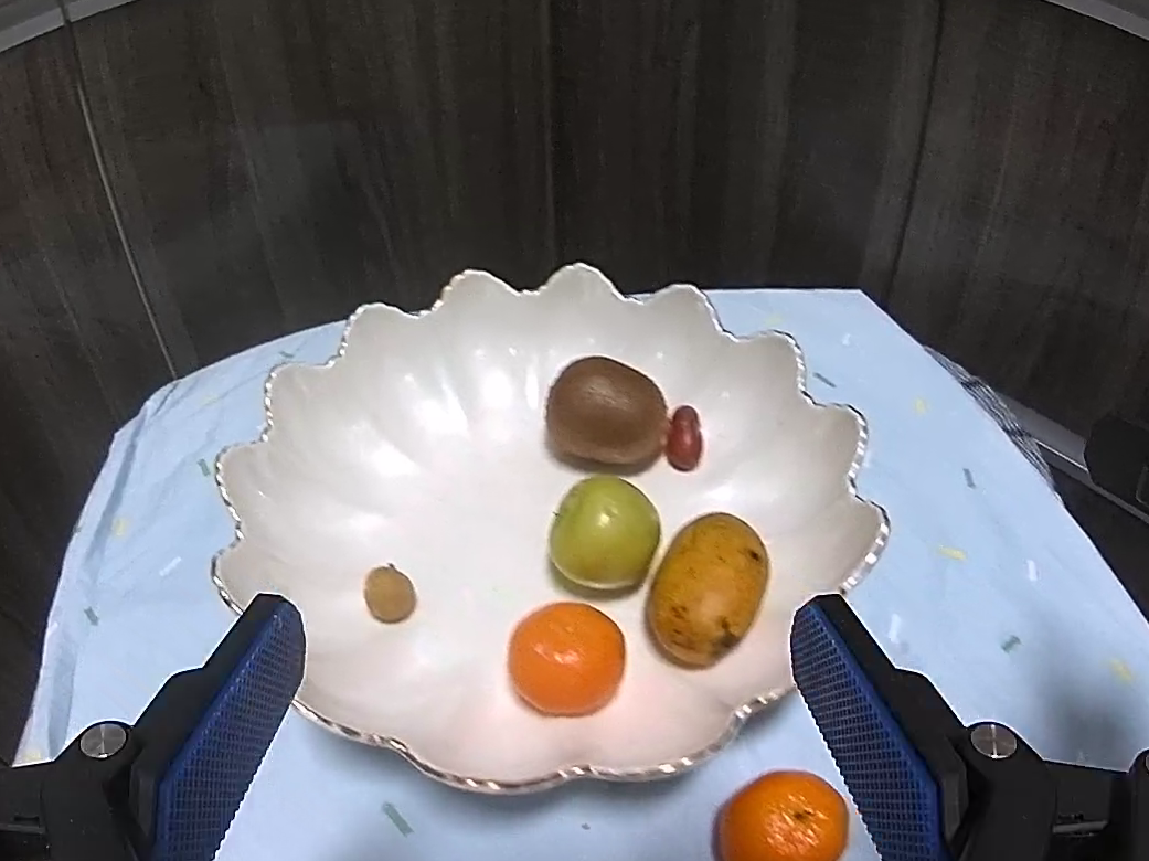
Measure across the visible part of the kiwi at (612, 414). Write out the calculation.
True size: about 6.0 cm
Endpoints: (546, 409), (668, 420)
Size in pixels = sqrt((668 - 546)^2 + (420 - 409)^2) = 122 px
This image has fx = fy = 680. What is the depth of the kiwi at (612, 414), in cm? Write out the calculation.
Distance = focal length * true size / size in pixels = 680 * 6.0 / 122 = 33.4 cm
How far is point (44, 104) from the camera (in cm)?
32.1
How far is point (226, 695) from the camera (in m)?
0.081
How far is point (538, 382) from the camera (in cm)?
38.0
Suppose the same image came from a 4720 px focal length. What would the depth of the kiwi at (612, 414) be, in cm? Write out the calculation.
Distance = focal length * true size / size in pixels = 4720 * 6.0 / 122 = 232.1 cm
